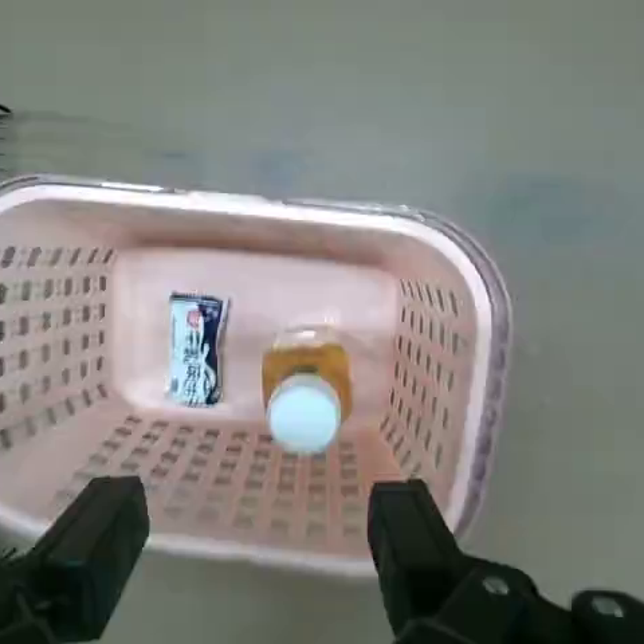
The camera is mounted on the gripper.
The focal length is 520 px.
Based on this photo, what's the distance between the white packet at column 195, row 349 and the pink basket at column 38, row 349? (in inches)
=> About 4.6 in
How far should the jaws open to grab the white packet? (in inches)
=> About 1.6 in
Which is nearest the camera out of the pink basket and the bottle?
=> The bottle
